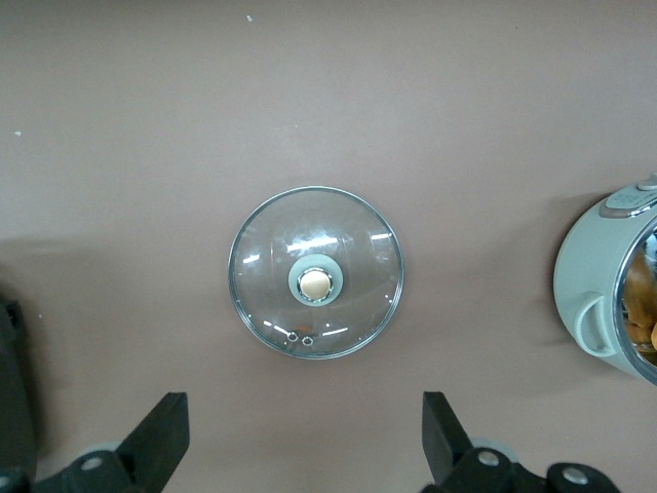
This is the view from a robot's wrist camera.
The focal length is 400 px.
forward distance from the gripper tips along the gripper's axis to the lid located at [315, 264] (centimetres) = 37
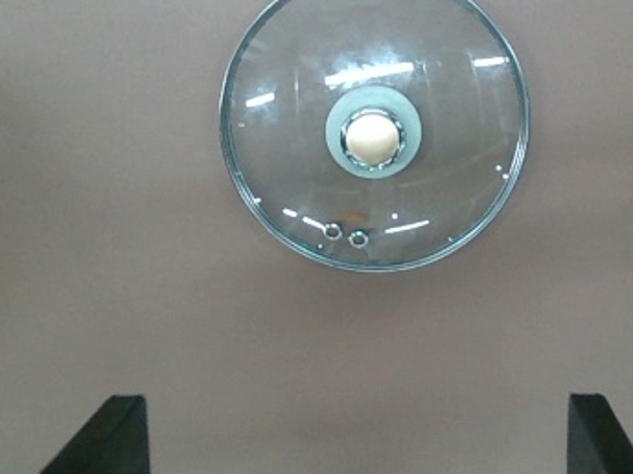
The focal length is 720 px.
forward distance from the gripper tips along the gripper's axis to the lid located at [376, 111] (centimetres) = 37
